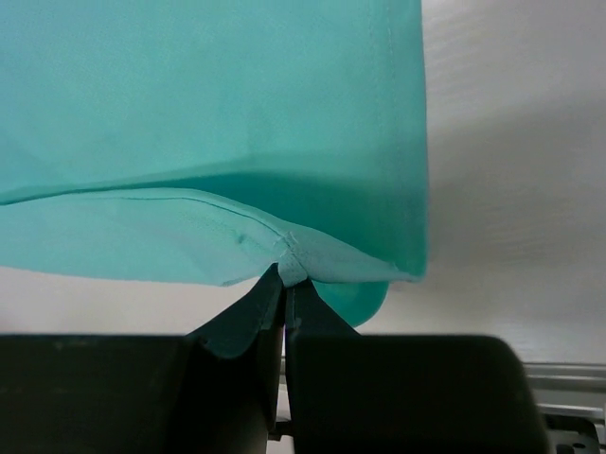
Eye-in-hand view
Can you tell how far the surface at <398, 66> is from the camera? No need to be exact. 13 centimetres
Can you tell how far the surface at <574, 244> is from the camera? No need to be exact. 15 centimetres
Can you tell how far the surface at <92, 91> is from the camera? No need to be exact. 18 centimetres
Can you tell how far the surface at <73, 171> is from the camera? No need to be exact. 22 centimetres
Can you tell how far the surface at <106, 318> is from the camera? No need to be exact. 35 centimetres
